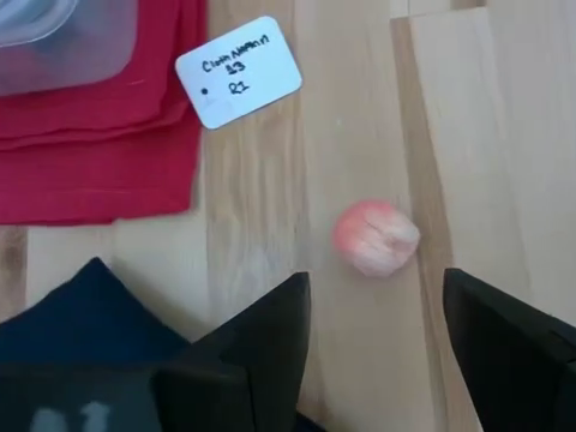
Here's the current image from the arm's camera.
The loose pink fruit located at [376, 235] should sit in the middle of the final image. Adding canvas is not allowed, only trimming: which side, left or right?
Answer: Left
Would pulling the loose pink fruit located at [376, 235] toward the white label tag located at [239, 70] mean dragging it to the left in the image?
Answer: Yes
To crop the white label tag located at [239, 70] out of the photo while keeping the loose pink fruit located at [376, 235], which edge should you trim from: bottom or top?
Answer: Top
If air were blown at the navy cloth located at [77, 318] from the photo's middle outward, which way would the navy cloth located at [77, 318] be pushed, right or left?
Answer: Left
To set a sponge in the same half of the image as the part of the navy cloth located at [77, 318], should the robot put it in the right or left half?
Answer: Left
